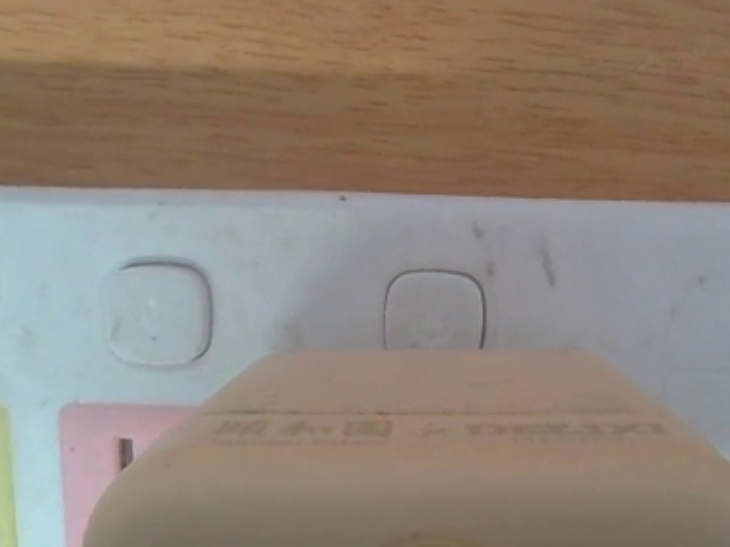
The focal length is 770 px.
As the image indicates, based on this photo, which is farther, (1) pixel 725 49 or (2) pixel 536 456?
(1) pixel 725 49

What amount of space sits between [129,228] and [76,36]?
49 millimetres

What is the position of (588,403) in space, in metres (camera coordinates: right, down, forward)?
(0.023, 0.013, 0.077)

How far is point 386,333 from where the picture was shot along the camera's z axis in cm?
11.6

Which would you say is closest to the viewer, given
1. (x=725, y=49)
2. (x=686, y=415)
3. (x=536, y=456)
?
(x=536, y=456)

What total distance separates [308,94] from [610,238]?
0.06 meters

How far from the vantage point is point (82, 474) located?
12.2 cm

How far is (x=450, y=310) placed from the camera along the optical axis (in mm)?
115

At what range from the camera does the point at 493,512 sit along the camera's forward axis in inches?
2.21

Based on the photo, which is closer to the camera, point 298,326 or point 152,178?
point 298,326

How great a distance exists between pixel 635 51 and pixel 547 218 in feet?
0.15

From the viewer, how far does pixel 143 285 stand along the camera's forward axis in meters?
0.12

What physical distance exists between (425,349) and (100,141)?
75 millimetres

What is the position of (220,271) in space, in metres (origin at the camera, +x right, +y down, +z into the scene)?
(-0.021, 0.000, 0.118)

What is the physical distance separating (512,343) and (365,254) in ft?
0.09

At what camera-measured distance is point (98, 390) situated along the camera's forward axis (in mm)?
121

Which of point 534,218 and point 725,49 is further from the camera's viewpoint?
point 725,49

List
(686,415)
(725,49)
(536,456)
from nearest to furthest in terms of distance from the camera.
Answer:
(536,456), (686,415), (725,49)

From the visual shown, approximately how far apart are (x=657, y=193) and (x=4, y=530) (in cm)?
12.6

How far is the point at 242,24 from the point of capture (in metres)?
0.14

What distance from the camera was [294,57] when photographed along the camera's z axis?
0.14 meters

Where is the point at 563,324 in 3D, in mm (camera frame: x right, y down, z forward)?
(30, 8, 113)

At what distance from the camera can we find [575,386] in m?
0.09
